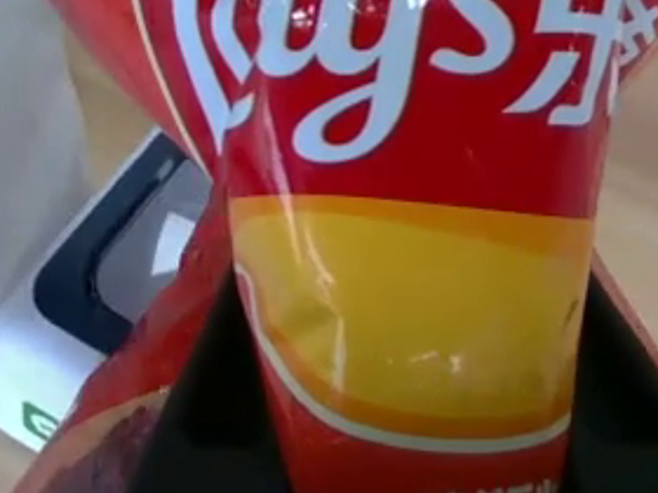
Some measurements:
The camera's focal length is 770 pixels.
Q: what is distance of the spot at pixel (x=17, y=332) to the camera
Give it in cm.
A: 19.5
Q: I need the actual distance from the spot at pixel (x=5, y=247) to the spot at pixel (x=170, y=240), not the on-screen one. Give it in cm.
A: 4.4
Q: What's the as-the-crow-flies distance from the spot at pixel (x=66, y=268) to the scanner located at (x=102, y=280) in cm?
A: 1.0
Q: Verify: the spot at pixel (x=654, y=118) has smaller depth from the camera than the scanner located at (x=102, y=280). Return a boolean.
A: false
